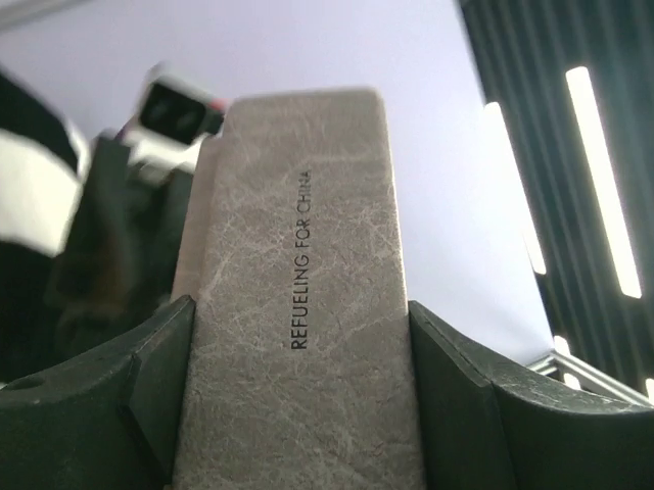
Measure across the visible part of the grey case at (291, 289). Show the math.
True size ≈ 6.3 cm
Opposite edges: (198, 289), (404, 289)
Size in the image = 404 − 198 = 206 px
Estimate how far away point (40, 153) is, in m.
0.57
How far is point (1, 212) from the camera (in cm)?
47.8
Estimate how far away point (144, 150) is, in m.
0.28
